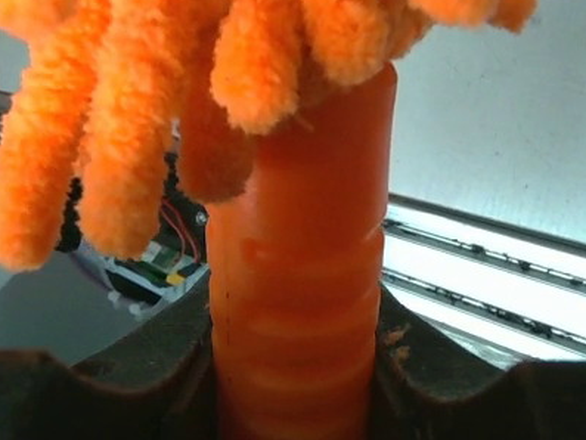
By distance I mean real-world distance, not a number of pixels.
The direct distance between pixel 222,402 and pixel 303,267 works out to 3 centimeters.
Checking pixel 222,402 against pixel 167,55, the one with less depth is pixel 167,55.
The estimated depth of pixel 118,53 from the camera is 6 centimeters.
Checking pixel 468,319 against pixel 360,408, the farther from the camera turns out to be pixel 468,319.
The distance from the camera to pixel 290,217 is 7 centimeters.
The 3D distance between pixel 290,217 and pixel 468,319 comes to 27 centimeters.
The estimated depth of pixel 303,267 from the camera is 8 centimeters.
